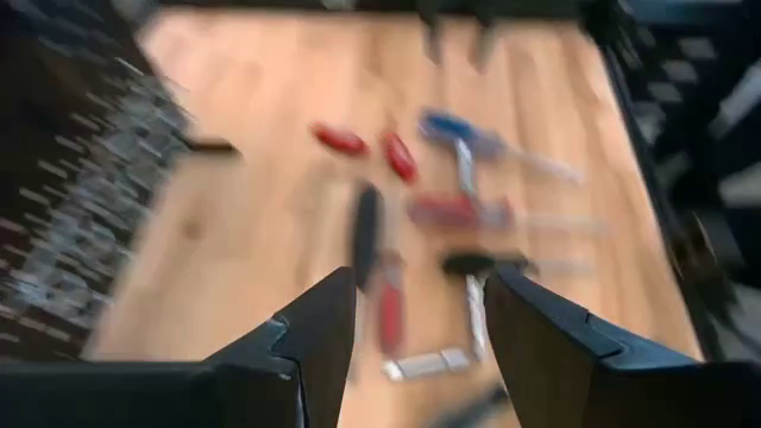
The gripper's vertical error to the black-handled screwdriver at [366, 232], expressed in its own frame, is 0.088 m down.
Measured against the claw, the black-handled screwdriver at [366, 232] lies left.
